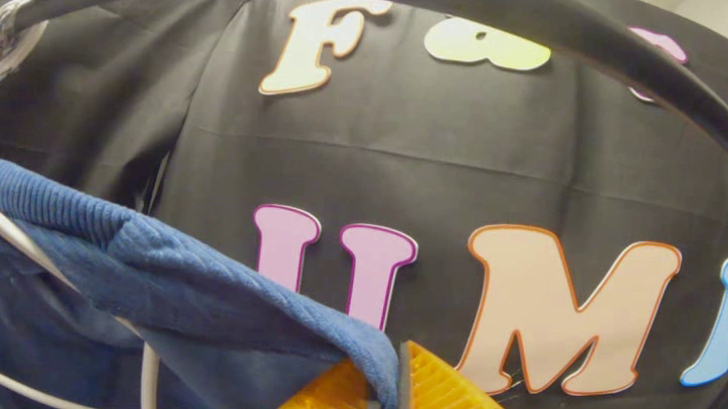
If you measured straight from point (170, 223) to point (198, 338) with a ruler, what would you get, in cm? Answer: ~60.2 cm
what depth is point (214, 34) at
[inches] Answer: ~29.7 in
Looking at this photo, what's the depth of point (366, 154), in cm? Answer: ~50.8 cm
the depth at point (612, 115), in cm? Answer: ~39.4 cm
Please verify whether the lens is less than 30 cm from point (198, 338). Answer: yes
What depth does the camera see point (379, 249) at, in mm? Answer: ~460 mm
